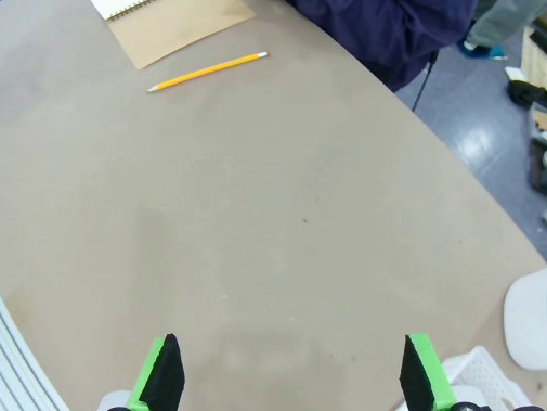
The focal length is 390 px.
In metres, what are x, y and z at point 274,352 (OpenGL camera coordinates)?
(0.000, -0.160, -0.409)

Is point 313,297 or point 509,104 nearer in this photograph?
point 313,297

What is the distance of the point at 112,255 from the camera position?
0.434 meters

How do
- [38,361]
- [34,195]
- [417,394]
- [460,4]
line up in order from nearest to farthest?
[417,394]
[38,361]
[34,195]
[460,4]

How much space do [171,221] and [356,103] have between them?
29.9cm

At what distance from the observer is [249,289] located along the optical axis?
0.433m

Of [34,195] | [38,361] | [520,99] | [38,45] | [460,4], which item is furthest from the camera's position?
[520,99]

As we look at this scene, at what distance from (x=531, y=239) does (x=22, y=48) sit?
1860mm

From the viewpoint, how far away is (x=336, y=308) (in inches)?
16.99

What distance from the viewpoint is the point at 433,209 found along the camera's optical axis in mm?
486

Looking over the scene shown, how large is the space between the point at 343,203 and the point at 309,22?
0.315m

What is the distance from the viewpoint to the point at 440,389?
9.2 cm

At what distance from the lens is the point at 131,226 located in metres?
0.448

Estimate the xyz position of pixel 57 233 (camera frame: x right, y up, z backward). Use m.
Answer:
(-0.268, -0.030, -0.437)

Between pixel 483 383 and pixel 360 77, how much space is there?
447 millimetres

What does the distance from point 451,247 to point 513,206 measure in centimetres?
133.3

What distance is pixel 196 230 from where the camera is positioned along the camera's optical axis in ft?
1.483

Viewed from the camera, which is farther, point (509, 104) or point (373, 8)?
point (509, 104)

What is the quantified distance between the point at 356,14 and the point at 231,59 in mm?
199

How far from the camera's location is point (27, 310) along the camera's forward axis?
1.312ft

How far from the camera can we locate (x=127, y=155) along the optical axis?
48.1 cm

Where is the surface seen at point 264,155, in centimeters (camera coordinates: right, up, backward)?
(-1.1, 6.3, -49.4)
